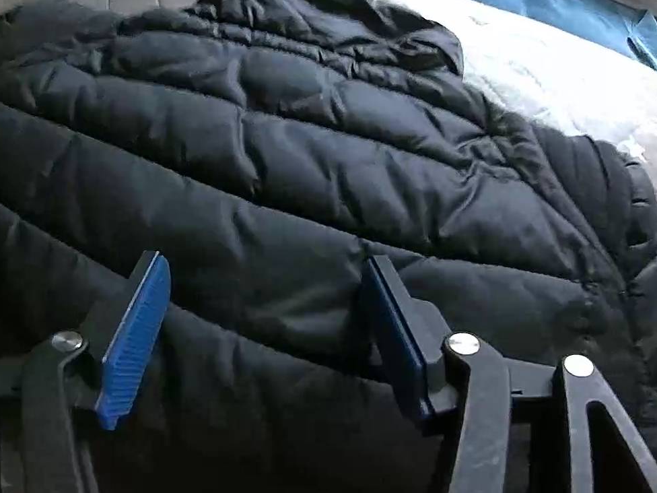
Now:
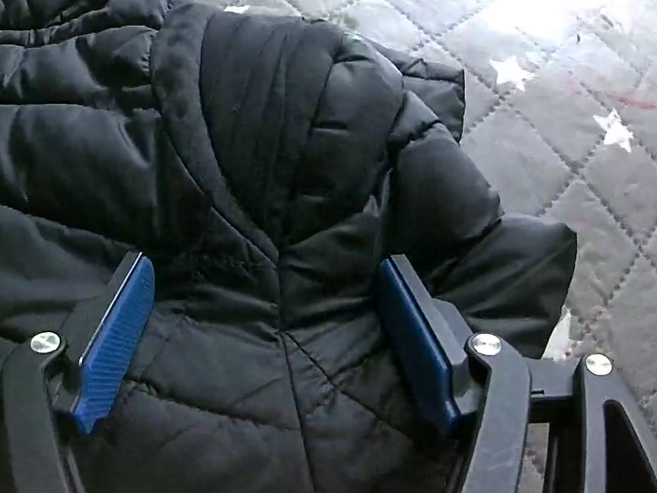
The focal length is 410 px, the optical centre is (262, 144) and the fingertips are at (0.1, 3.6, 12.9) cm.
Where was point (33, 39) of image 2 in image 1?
[326, 59]
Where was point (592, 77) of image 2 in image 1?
out of view
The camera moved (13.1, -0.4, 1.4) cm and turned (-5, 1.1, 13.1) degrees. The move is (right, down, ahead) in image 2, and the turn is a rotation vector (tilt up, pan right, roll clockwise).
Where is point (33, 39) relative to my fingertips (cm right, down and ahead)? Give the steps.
Same point in image 1: (326, 59)
Lens distortion: too large to triangulate
Estimated depth ≈ 17.6 cm
Right of the camera ≈ -11.4 cm
Down from the camera ≈ -5.2 cm
Offset = (right, down, depth) - fingertips = (-11.4, -5.2, 17.6) - (0.1, 3.6, 12.9) = (-11.5, -8.8, 4.7) cm
If I closed now, would that point be between the fingertips? no
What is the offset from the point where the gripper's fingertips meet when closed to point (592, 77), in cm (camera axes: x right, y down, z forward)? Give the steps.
Same point in image 1: out of view, so can't triangulate
Estimated depth ≈ 15.5 cm
Right of the camera ≈ 16.8 cm
Down from the camera ≈ -3.4 cm
Offset = (right, down, depth) - fingertips = (16.8, -3.4, 15.5) - (0.1, 3.6, 12.9) = (16.7, -7.0, 2.6) cm
If I closed now, would that point be between the fingertips? no
